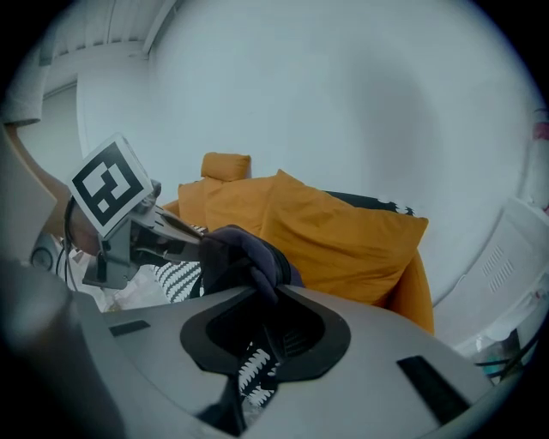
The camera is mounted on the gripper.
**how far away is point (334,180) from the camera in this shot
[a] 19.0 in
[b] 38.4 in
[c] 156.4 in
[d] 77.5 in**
[a]

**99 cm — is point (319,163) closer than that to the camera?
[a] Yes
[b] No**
[a]

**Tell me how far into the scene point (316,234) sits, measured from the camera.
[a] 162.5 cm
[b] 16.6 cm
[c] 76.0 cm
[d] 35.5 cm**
[d]

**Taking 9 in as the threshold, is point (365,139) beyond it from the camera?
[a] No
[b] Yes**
[b]

